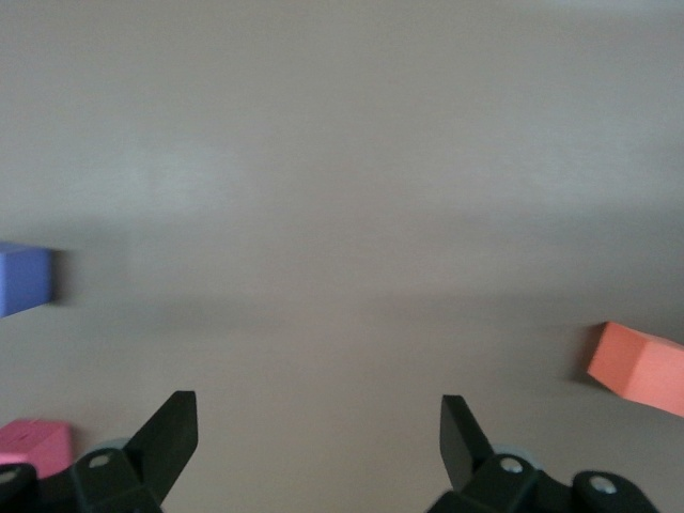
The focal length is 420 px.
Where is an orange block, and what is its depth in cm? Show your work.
Position in the image: (637, 363)
Edge pixels: (633, 399), (654, 335)
Span in the image = sqrt((654 - 633)^2 + (399 - 335)^2) = 67 px
Real span: about 6.1 cm
Depth = focal length * real span / span in the image = 420 * 6.1 / 67 = 38.2 cm
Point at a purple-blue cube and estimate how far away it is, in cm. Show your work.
Position in the image: (25, 264)
Edge pixels: (25, 246), (25, 309)
Span in the image = 309 - 246 = 63 px
Real span: about 6.2 cm
Depth = focal length * real span / span in the image = 420 * 6.2 / 63 = 41.3 cm
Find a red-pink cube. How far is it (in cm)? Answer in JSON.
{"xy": [36, 442], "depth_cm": 41.5}
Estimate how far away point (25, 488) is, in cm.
9.5
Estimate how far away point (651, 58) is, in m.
0.38
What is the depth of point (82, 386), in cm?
44.3
